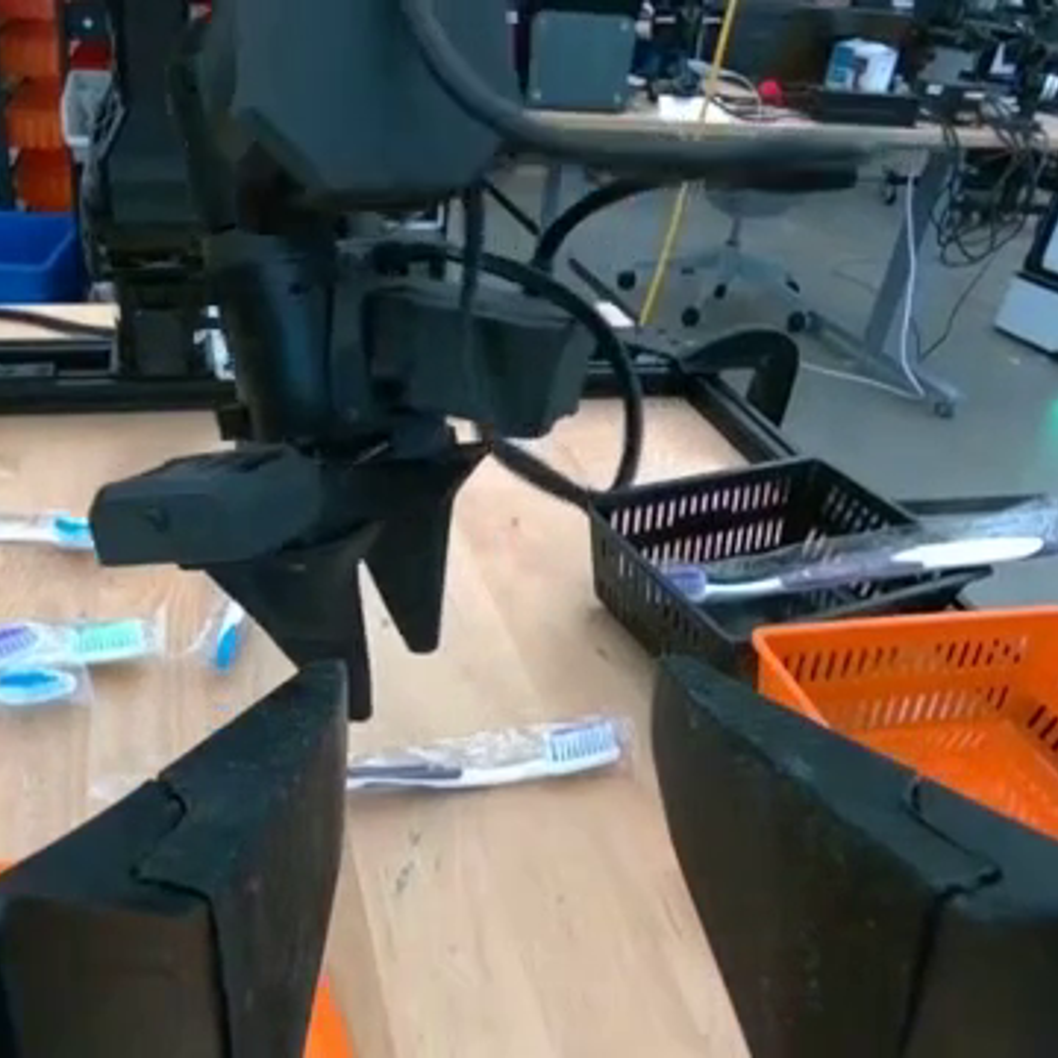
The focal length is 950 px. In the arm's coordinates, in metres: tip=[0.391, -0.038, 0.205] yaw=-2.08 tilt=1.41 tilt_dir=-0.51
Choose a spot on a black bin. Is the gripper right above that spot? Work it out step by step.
Black bin: pixel (750, 530)
Going straight down, the gripper lands: below the picture
Error right in the picture ≈ 0.179 m
Error up in the picture ≈ 0.348 m
Picture right, in the arm's axes = (cos(yaw), sin(yaw)) = (cos(-2.08), sin(-2.08)) = (-0.487, -0.873)
Picture up, in the arm's axes = (-sin(yaw), cos(yaw)) = (0.873, -0.487)
Move = error right · picture right + error up · picture up = 0.179 · (-0.487, -0.873) + 0.348 · (0.873, -0.487) = (0.217, -0.326) m
Target = tip + move = (0.391, -0.038) + (0.217, -0.326) = (0.608, -0.364) m
Distance to move = √(0.217² + (-0.326)²) = 0.392 m
Lined up (within 0.02 m)? 0.392 ≥ 0.02, so no
